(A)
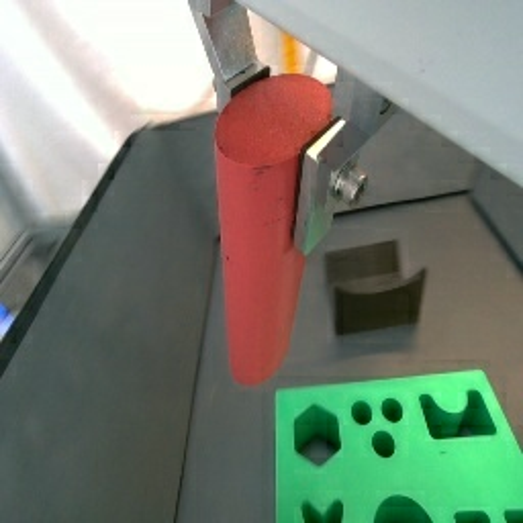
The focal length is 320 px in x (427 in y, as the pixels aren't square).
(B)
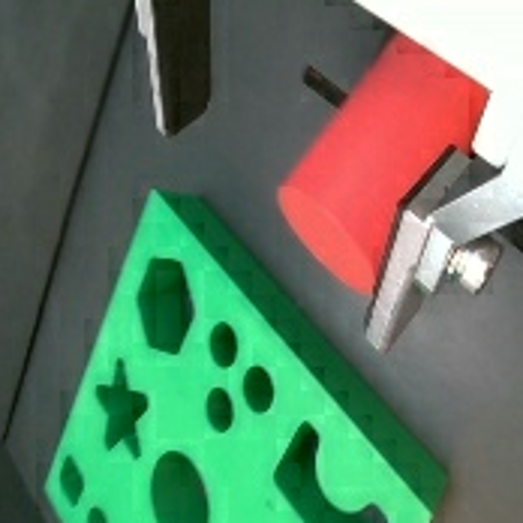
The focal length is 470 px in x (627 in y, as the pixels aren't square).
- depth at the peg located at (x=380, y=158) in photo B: 19 centimetres
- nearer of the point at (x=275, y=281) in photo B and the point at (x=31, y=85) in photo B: the point at (x=275, y=281) in photo B
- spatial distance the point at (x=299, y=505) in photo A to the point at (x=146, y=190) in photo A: 46 centimetres
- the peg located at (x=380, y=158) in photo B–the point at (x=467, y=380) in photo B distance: 14 centimetres
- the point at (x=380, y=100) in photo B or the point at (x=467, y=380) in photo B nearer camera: the point at (x=380, y=100) in photo B
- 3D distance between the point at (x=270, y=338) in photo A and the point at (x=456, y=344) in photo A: 36 centimetres
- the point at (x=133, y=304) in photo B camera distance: 33 centimetres
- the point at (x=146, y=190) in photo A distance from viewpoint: 58 centimetres
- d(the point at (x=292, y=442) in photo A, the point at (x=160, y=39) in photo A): 67 centimetres
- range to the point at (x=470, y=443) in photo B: 27 centimetres
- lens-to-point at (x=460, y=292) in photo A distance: 47 centimetres
